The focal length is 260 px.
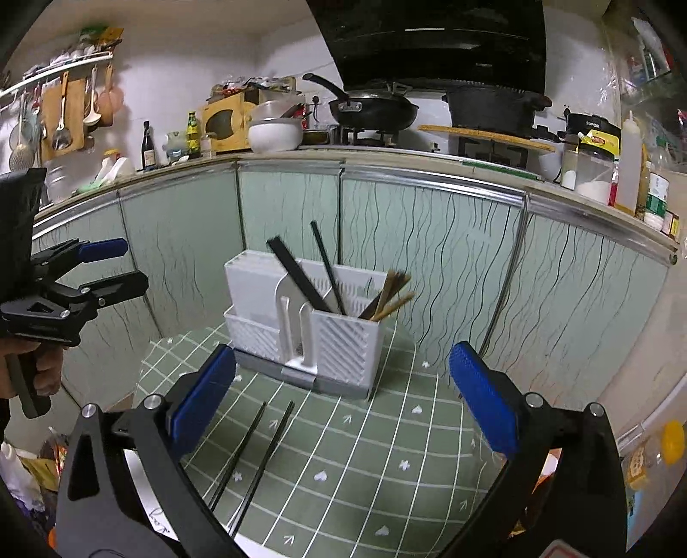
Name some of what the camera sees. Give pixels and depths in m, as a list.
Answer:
- white utensil caddy (300,326): 0.347 m
- green checked mat (365,463): 0.277 m

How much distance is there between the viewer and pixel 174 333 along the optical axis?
0.810 meters

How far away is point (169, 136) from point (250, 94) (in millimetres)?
476

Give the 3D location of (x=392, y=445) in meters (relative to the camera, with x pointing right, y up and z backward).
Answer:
(0.071, -0.234, -0.301)

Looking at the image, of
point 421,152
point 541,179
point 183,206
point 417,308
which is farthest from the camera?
point 183,206

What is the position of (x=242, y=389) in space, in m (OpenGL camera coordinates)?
(-0.158, -0.185, -0.377)

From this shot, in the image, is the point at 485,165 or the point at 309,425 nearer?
the point at 309,425

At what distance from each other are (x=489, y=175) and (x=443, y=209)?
12.9cm

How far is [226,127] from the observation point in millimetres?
1010

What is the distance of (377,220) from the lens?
63.3 centimetres

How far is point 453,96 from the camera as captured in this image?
24.36 inches

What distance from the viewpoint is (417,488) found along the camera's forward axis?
0.783ft

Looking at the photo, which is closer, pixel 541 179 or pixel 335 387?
pixel 335 387

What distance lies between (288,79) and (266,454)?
1.565m

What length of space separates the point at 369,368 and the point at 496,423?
0.276 m

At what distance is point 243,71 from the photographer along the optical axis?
116.5 cm

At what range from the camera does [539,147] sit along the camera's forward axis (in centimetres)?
46.4

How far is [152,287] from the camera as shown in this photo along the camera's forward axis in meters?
0.699
